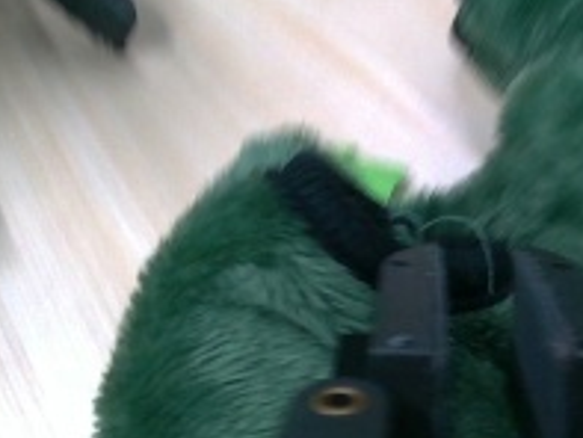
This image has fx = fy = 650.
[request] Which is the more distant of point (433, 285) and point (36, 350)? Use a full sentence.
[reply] From the camera's viewpoint, the farther of point (433, 285) and point (36, 350) is point (36, 350).
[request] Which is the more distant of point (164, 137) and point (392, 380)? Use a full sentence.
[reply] From the camera's viewpoint, the farther of point (164, 137) and point (392, 380) is point (164, 137).
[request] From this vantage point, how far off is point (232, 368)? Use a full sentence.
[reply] The estimated depth of point (232, 368) from the camera is 0.088 meters.
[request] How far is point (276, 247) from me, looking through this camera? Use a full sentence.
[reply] In this image, the depth of point (276, 247) is roughly 0.097 meters.
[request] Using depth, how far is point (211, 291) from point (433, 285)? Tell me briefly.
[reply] Straight-line distance, point (211, 291) to point (433, 285): 0.033 meters.
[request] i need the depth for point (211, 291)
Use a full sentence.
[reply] Along the camera's viewing axis, point (211, 291) is 0.096 meters out.
